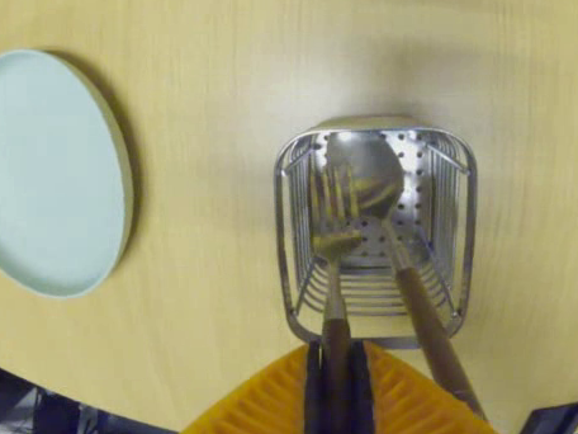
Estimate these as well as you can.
1. Guess how far the point at x=545, y=142 is from the lens. Write numbers in words.
twenty-two centimetres
2. Guess how far the point at x=100, y=74 is from the lens. Write numbers in words.
twenty-five centimetres
3. Guess how far the point at x=237, y=269 is from the lens. Write numbers in words.
twenty-nine centimetres
4. Guess how far the point at x=557, y=163 is from the lens. Write numbers in words.
twenty-two centimetres
5. Guess how far the point at x=200, y=298 is from the lens. Write numbers in words.
thirty-one centimetres
6. Guess how far the point at x=488, y=124 is from the lens. Write numbers in words.
twenty-two centimetres
7. What distance separates the point at x=237, y=269 from the point at x=200, y=298? Write numbers in words.
five centimetres
